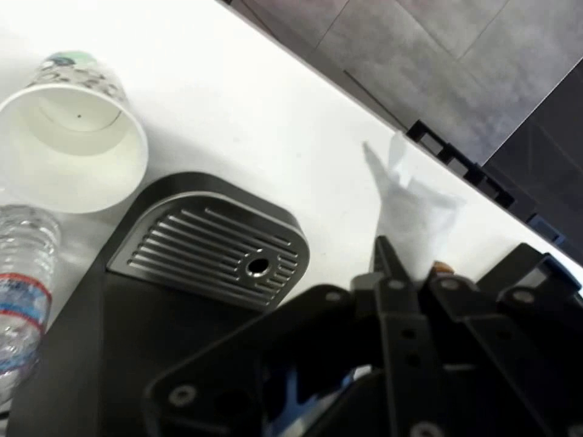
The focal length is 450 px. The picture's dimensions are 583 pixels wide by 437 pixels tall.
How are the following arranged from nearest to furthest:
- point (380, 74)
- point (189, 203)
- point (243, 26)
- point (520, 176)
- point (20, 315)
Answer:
point (20, 315), point (243, 26), point (189, 203), point (380, 74), point (520, 176)

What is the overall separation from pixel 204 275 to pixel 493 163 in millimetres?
1843

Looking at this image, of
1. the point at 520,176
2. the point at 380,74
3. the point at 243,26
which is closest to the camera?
the point at 243,26

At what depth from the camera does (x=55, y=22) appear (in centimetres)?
33.3

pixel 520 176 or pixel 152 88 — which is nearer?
pixel 152 88

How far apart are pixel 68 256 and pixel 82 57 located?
0.655ft

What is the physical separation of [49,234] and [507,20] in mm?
1639

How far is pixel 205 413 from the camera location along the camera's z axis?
0.084 meters

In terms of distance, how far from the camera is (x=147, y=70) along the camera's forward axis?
14.59 inches

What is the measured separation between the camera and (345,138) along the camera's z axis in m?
0.464

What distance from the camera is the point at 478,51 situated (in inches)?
61.28

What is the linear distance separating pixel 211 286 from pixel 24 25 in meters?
0.281

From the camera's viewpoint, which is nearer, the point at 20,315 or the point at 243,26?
the point at 20,315

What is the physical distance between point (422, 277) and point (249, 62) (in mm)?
306

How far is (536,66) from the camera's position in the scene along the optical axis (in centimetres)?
167.4

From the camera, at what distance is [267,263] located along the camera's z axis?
0.491m

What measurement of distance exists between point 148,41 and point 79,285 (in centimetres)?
25.9

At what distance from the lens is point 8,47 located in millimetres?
335

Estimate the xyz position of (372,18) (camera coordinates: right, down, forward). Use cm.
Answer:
(25.3, -62.2, 137.6)

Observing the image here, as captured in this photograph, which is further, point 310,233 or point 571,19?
point 571,19

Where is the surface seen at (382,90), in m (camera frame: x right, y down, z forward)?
(0.318, -0.444, 1.532)

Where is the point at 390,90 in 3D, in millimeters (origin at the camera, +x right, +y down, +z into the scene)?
(347, -447, 1542)

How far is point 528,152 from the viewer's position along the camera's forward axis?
6.619ft
